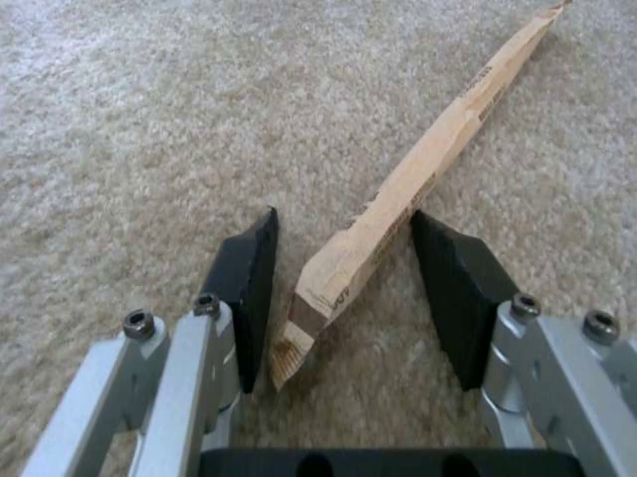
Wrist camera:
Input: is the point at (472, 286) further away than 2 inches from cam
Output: yep
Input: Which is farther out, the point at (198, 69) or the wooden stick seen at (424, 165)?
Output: the point at (198, 69)
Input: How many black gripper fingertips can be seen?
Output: Two
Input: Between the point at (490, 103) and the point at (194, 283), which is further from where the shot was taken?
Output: the point at (490, 103)
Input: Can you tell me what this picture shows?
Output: A gripper with black fingertips and silver metal arms is positioned around a long, thin, tan paper-like strip lying on a beige carpet.
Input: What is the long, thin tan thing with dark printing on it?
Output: A folded or rolled strip of brown paper or cardboard
